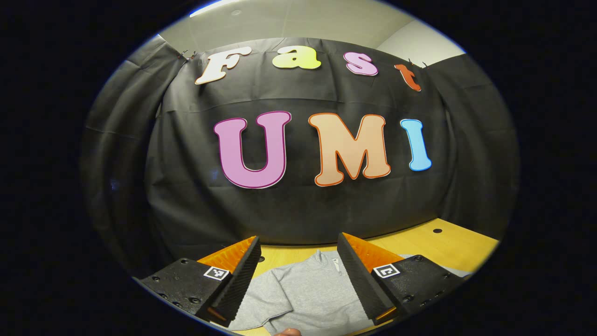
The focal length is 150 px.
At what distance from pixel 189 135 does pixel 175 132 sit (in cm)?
9.0

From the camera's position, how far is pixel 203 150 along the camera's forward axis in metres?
0.55

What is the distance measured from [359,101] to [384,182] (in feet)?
1.35

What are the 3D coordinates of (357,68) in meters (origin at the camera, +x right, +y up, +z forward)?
(0.307, 0.599, 0.557)

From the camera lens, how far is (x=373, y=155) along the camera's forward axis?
541 mm

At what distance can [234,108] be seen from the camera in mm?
553

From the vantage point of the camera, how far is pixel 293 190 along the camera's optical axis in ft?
1.84

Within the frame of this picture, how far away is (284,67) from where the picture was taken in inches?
22.11

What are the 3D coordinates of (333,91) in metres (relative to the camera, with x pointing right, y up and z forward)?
(0.152, 0.393, 0.556)

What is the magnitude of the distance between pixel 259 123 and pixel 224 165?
23.9 centimetres

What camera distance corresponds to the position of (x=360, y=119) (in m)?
0.55

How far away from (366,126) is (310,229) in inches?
21.17

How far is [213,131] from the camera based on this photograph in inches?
21.80

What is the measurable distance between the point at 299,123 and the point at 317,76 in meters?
0.30

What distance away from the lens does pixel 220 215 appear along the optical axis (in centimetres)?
57.4

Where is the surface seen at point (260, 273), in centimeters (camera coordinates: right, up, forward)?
(-13.5, -41.6, 40.0)

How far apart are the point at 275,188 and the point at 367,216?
40.7 centimetres

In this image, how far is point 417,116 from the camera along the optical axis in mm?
517
